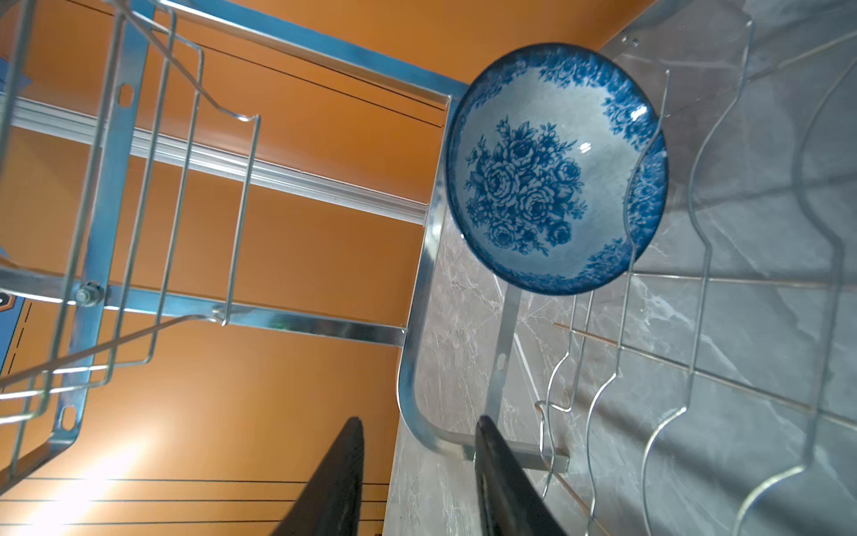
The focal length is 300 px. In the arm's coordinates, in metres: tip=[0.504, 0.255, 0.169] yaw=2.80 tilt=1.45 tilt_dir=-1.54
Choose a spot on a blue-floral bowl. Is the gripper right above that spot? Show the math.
Blue-floral bowl: pixel (551, 171)
Going straight down, the gripper lands at: (760, 468)
Gap right in the image: about 0.023 m, after correcting for the viewing angle (in raw pixels, the point is left of the landing spot)
Gap up in the image: about 0.142 m
Image right, in the arm's axes = (cos(yaw), sin(yaw)) = (cos(2.80), sin(2.80)) = (-0.942, 0.335)
Image up, in the arm's axes = (-sin(yaw), cos(yaw)) = (-0.335, -0.942)
Move = gap right * image right + gap up * image up = 0.023 * (-0.942, 0.335) + 0.142 * (-0.335, -0.942) = (-0.069, -0.126) m
New position = tip + move = (0.504, 0.255) + (-0.069, -0.126) = (0.435, 0.129) m
Length of the move = sqrt((-0.069)^2 + (-0.126)^2) = 0.144 m
Lined up (within 0.02 m)? 0.144 >= 0.02, so no
